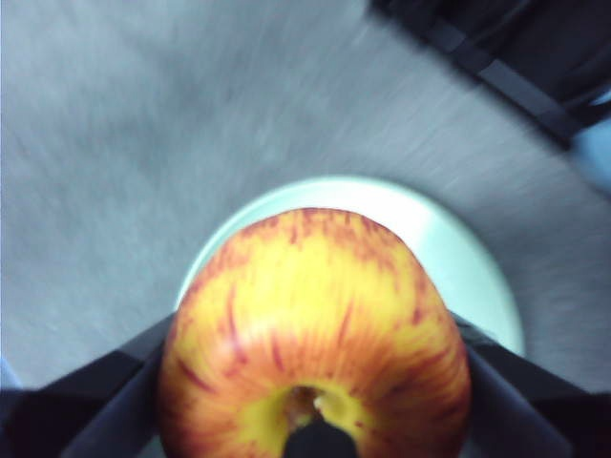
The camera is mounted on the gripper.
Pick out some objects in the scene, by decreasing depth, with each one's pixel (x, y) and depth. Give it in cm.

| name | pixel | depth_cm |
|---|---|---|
| black plastic object | [551, 58] | 27.9 |
| light green plate | [470, 281] | 24.8 |

